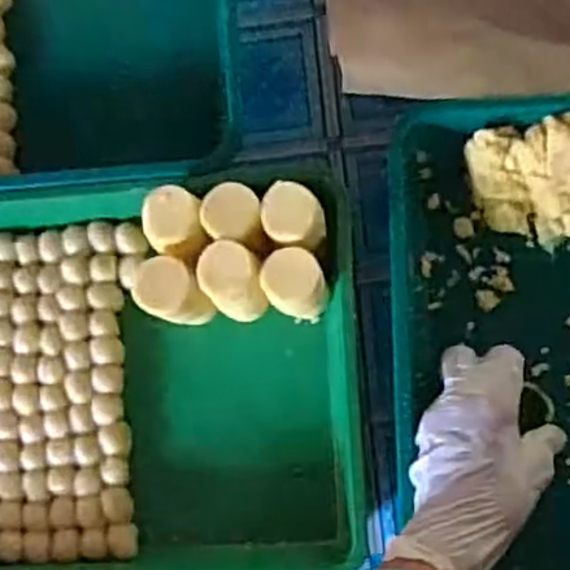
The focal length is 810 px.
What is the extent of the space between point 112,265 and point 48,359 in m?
0.079

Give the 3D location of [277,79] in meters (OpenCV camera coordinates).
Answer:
(-0.004, -0.140, 0.582)

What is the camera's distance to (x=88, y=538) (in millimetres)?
544

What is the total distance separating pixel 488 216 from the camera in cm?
55.1

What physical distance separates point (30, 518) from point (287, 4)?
0.403 m

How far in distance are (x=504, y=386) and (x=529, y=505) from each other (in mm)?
72

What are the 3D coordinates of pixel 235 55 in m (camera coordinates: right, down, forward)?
(-0.032, -0.153, 0.570)

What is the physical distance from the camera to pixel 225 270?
0.517 m

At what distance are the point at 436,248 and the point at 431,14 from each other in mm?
159

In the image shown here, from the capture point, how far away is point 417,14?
568mm

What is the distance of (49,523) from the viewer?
1.804ft

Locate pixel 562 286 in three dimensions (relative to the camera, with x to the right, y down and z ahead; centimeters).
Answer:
(18.8, 0.2, 53.9)

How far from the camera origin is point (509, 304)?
1.789ft

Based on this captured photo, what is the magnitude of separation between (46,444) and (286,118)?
0.925ft

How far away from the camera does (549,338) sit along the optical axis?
0.534m

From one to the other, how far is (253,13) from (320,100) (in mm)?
73

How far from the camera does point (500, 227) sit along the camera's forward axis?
1.805 ft

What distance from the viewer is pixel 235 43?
572 mm
